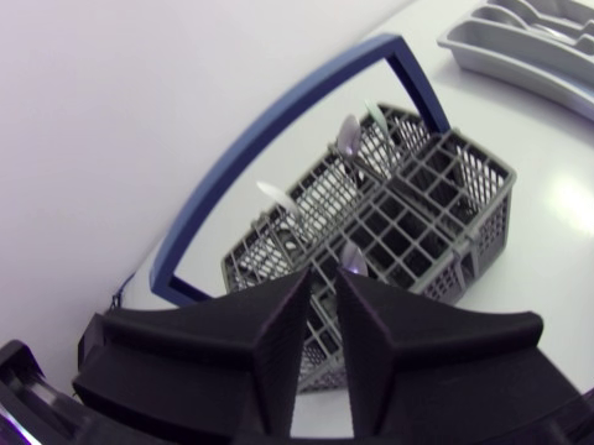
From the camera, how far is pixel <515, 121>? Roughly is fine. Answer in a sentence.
The distance from the camera to pixel <515, 121> is 10 inches.
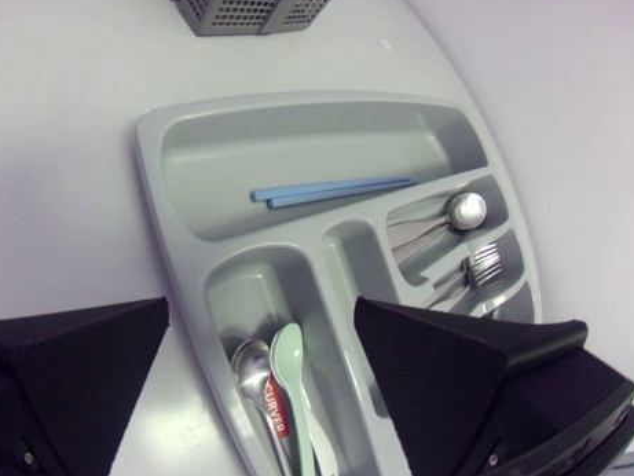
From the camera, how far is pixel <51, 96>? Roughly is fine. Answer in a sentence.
The distance from the camera to pixel <51, 96> is 5 inches.
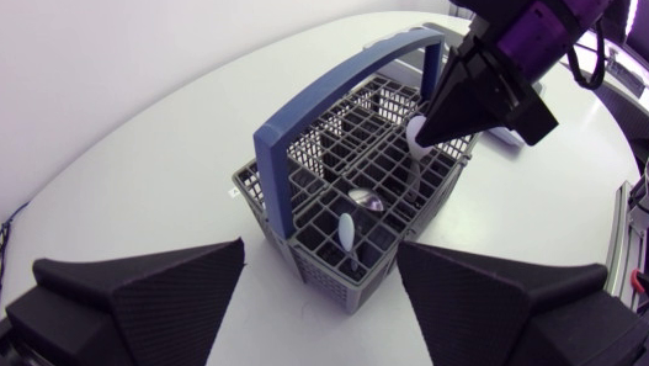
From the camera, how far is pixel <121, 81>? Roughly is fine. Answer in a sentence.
The distance from the camera to pixel <121, 81> is 18 inches.
